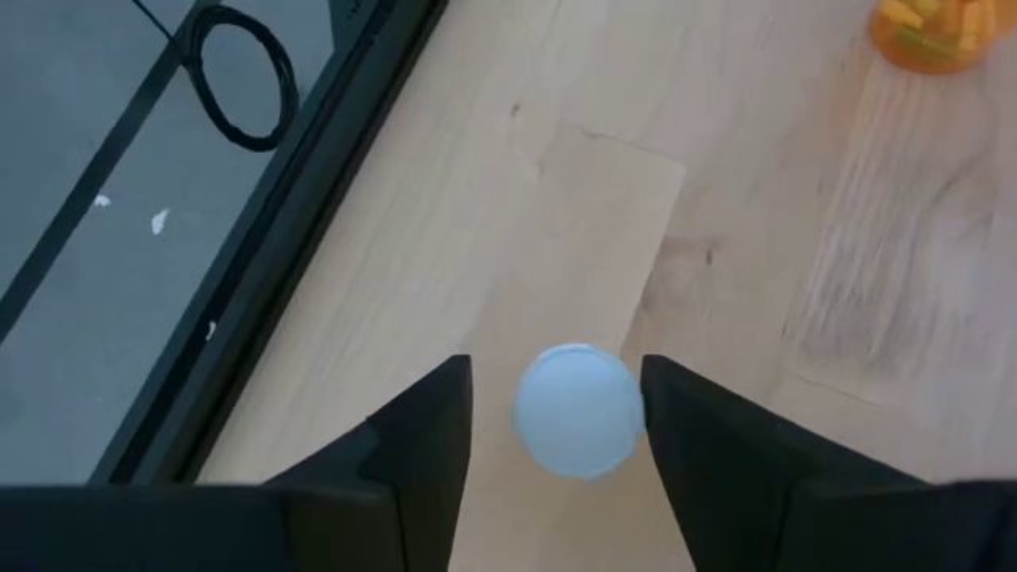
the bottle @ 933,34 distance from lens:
17cm
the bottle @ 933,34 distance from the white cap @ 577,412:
18cm
